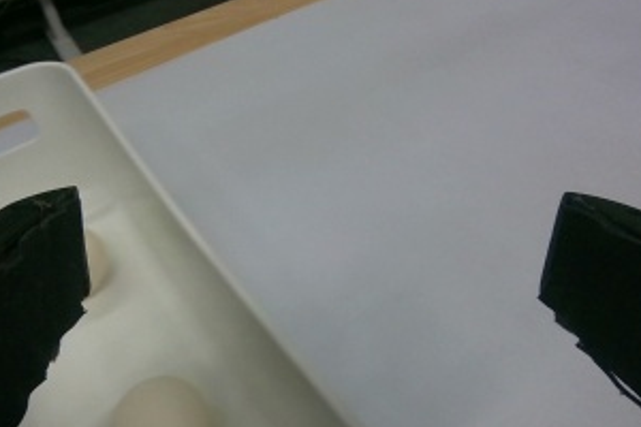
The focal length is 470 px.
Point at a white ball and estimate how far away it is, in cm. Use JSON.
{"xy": [163, 417], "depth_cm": 19.9}
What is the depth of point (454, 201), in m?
0.29
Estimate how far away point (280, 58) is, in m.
0.41
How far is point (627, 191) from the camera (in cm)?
29.1
